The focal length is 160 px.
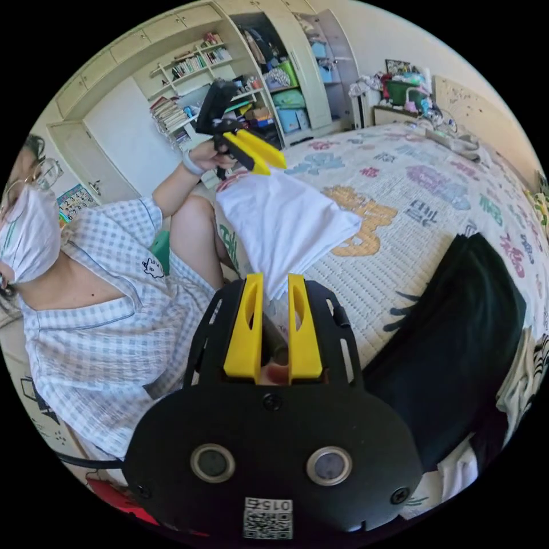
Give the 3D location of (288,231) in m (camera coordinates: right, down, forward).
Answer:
(0.026, -0.076, 0.261)

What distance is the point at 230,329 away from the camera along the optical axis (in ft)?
0.246

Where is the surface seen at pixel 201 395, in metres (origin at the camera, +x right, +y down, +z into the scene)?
(-0.025, 0.041, 0.044)

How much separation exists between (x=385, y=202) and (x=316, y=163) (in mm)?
256

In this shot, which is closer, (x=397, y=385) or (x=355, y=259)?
(x=397, y=385)

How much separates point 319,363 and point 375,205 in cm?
31.5

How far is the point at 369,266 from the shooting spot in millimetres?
203

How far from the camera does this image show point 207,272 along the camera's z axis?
1.741 feet

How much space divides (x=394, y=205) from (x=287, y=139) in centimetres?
217.2

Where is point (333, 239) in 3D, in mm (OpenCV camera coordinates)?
(93, -57, 231)

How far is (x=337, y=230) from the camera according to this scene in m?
0.230

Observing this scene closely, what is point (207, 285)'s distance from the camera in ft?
1.703

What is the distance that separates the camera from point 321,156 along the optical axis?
415 mm

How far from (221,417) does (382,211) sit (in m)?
0.343

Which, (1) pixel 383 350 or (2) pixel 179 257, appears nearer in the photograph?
(1) pixel 383 350

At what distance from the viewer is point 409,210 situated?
0.731 feet

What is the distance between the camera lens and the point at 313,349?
6.6 cm

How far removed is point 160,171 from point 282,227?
8.039 feet

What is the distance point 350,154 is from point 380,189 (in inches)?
8.43

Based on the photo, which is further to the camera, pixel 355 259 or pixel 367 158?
pixel 367 158

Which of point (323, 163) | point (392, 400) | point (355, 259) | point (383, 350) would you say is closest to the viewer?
point (392, 400)

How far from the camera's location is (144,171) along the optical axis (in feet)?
4.818

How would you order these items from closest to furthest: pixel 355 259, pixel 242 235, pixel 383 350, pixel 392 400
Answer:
pixel 392 400, pixel 383 350, pixel 355 259, pixel 242 235
